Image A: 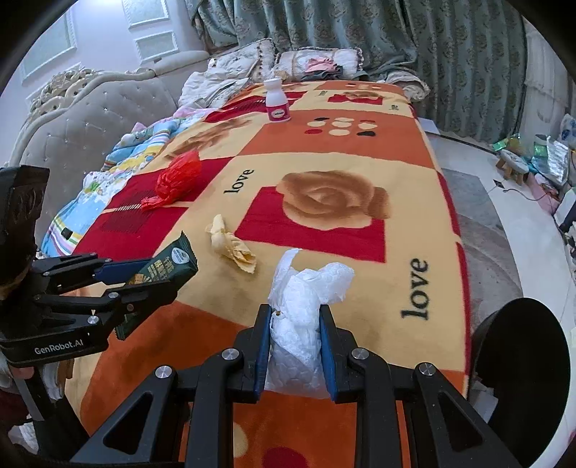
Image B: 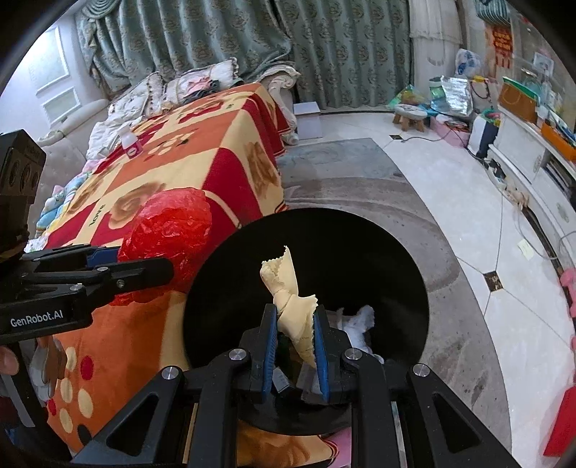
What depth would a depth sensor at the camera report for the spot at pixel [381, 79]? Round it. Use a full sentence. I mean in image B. From where the picture was taken, the spot at pixel [381, 79] is about 146cm away.
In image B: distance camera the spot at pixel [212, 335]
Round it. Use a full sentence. The spot at pixel [212, 335] is at a depth of 20cm.
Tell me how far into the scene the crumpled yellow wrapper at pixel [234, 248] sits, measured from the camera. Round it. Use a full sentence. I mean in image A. The distance between the lens and the crumpled yellow wrapper at pixel [234, 248] is 20cm.
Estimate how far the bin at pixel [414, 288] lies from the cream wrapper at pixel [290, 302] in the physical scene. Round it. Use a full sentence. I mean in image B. The distance separating the cream wrapper at pixel [290, 302] and the bin at pixel [414, 288] is roughly 11cm.
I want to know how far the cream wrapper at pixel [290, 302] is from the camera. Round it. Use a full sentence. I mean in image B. The z-distance from the camera to the cream wrapper at pixel [290, 302] is 12cm.
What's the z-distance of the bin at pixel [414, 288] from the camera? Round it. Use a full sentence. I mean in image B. In camera coordinates, the bin at pixel [414, 288] has a depth of 16cm.
